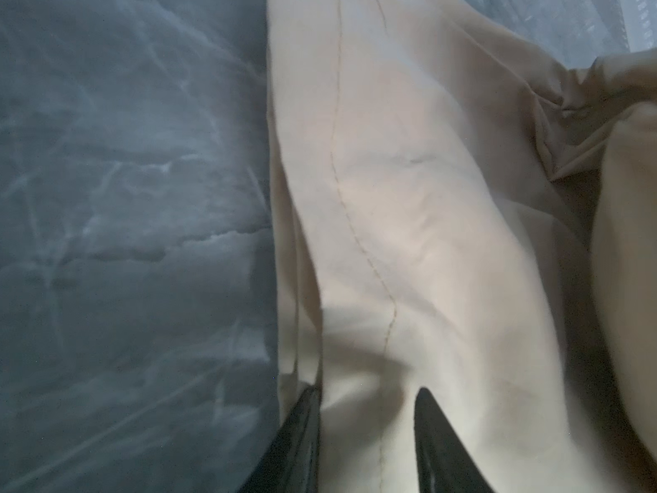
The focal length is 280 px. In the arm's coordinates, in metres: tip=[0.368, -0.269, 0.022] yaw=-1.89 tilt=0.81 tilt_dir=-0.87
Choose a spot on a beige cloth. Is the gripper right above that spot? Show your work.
Beige cloth: at (440, 138)
Going straight down, the gripper lands at: (349, 397)
Error right in the image ~ 0.036 m
Error up in the image ~ 0.100 m
Image right, in the arm's axes = (cos(yaw), sin(yaw)) = (cos(-1.89), sin(-1.89)) = (-0.314, -0.949)
Image up, in the arm's axes = (-sin(yaw), cos(yaw)) = (0.949, -0.314)
Move = error right * image right + error up * image up = 0.036 * (-0.314, -0.949) + 0.100 * (0.949, -0.314) = (0.084, -0.066) m
Target = tip + move = (0.368, -0.269) + (0.084, -0.066) = (0.452, -0.335) m
Distance to move = sqrt(0.084**2 + (-0.066)**2) = 0.107 m
Lined up (within 0.02 m)? 0.107 >= 0.02, so no
